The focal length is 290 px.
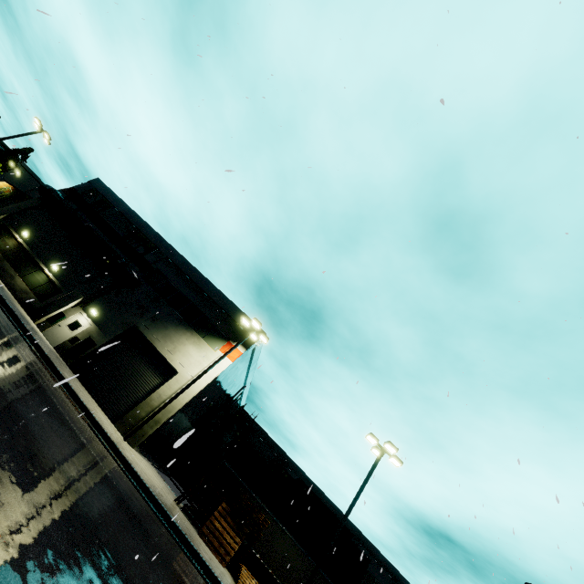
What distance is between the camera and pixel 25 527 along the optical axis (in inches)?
128

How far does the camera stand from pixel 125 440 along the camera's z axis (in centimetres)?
1541

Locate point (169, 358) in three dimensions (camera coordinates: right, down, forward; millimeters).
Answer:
(-8505, 4584, 20234)

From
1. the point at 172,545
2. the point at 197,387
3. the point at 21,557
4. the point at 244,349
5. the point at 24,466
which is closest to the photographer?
the point at 21,557

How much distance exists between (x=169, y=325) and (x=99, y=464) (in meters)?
13.9

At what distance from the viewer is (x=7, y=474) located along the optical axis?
12.2 ft

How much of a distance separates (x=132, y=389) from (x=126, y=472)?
358 inches

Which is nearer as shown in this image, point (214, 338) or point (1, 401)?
point (1, 401)

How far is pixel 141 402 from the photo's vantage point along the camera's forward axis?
60.0 ft

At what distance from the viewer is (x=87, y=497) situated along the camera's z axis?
5621 millimetres

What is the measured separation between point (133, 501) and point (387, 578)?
38.8 m

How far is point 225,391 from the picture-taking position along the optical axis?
26.3m

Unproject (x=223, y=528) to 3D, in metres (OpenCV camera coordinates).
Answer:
(-3.53, 12.12, 14.95)

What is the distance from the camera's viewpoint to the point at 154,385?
19.3 metres

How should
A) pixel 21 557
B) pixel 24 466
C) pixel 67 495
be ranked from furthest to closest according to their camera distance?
1. pixel 67 495
2. pixel 24 466
3. pixel 21 557

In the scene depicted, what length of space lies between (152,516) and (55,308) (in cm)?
1703

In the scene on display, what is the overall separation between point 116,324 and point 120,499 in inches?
617

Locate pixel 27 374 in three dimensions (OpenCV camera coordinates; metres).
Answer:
(-7.82, 2.44, 8.64)

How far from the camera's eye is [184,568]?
27.5ft

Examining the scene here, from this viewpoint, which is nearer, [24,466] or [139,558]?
[24,466]

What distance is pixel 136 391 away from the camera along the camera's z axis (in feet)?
61.8

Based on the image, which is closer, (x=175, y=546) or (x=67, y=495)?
(x=67, y=495)

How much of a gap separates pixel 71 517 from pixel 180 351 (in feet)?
55.4
